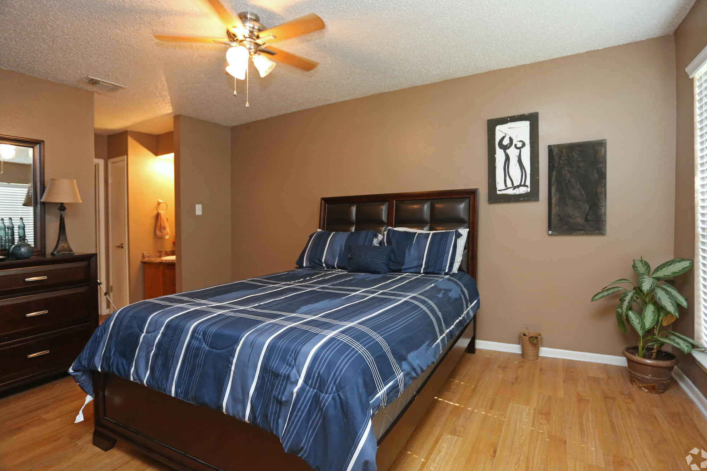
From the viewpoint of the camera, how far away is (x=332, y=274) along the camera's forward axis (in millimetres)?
3053

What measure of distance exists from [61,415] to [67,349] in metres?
0.78

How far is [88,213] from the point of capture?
11.7 ft

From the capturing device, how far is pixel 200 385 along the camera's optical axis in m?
1.47

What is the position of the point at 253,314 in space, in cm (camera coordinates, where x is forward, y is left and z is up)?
(167, 45, -36)

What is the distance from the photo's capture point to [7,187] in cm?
303

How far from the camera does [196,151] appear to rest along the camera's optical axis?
453cm

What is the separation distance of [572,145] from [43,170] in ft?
14.5

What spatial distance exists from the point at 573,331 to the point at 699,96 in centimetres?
182

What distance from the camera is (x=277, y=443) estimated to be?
4.39 feet

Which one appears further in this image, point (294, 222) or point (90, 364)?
point (294, 222)

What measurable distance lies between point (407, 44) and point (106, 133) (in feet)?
14.3

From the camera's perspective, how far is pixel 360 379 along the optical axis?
49.4 inches

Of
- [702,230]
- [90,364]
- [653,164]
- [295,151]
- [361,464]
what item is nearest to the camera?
[361,464]

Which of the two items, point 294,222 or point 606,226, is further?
point 294,222

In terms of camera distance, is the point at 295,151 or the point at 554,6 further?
the point at 295,151

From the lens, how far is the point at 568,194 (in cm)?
295

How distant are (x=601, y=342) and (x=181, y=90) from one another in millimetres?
4299

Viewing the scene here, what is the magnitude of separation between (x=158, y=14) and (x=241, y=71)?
0.71 m

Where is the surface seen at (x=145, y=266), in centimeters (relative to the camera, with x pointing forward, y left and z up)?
(503, 282, -43)

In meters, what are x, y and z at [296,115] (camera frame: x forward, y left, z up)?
(4.38, 0.67, 1.41)

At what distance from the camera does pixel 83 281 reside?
3.00 m

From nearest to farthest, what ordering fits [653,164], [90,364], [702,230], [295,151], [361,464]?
[361,464] → [90,364] → [702,230] → [653,164] → [295,151]
